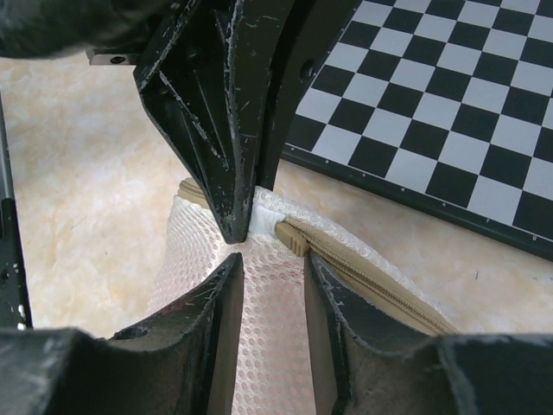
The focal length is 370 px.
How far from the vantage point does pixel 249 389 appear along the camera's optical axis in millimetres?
174

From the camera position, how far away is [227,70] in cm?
12.3

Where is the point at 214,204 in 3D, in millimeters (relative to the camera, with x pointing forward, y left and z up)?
(169, 28, 1)

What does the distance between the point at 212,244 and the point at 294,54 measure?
0.322 feet

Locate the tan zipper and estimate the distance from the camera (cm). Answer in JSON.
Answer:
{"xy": [367, 280], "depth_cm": 13.4}

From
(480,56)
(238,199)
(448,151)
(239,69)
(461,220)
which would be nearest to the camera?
(239,69)

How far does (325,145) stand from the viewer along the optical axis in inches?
13.77

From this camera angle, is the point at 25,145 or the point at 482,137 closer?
the point at 482,137

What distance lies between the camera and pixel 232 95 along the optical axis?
128mm

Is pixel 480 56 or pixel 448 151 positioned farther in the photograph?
pixel 480 56

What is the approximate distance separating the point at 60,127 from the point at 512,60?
1.615 feet

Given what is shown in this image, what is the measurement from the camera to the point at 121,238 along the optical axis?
1.178 feet

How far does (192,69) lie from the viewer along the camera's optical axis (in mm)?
151

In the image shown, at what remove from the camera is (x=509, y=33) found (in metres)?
0.381

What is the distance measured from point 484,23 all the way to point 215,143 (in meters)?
0.382

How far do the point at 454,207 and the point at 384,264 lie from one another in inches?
7.79

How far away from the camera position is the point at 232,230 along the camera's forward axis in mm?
167

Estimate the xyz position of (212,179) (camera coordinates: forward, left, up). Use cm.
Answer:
(16.5, 2.8, 1.2)
